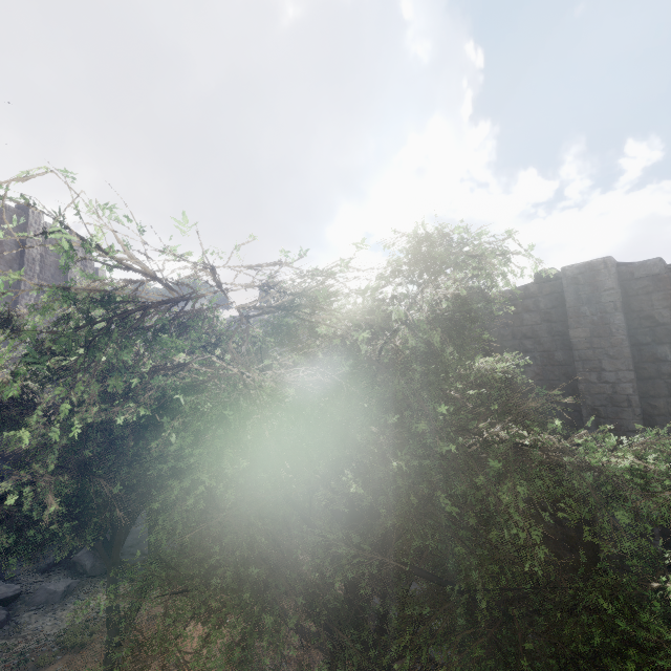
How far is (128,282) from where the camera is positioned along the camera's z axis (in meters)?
2.37

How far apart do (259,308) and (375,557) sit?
425 cm

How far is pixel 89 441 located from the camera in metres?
4.92

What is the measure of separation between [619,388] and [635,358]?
1005 millimetres

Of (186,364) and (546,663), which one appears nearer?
(186,364)

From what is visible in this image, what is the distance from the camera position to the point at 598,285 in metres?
9.95

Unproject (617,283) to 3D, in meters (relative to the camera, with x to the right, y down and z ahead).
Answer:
(8.09, -1.49, 9.64)

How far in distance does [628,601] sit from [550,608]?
3.26 feet

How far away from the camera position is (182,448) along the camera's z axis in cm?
472

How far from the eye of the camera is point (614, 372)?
9484 mm

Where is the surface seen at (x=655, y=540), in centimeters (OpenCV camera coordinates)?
(819, 524, 858)

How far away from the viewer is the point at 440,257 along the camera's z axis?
3877 millimetres

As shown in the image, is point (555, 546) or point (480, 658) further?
point (555, 546)

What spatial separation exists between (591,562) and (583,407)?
4.49m

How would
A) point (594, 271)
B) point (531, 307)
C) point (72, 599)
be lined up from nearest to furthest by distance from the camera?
point (594, 271)
point (531, 307)
point (72, 599)

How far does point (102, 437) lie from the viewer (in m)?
4.83

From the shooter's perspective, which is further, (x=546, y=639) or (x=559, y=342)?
(x=559, y=342)

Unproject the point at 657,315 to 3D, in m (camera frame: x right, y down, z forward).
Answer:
(8.82, -0.56, 9.18)

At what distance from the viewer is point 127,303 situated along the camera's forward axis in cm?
225

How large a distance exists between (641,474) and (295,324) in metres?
6.52

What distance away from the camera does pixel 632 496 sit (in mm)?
3168

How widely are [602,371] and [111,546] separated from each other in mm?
15490

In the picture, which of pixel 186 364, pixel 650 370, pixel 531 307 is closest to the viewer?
pixel 186 364
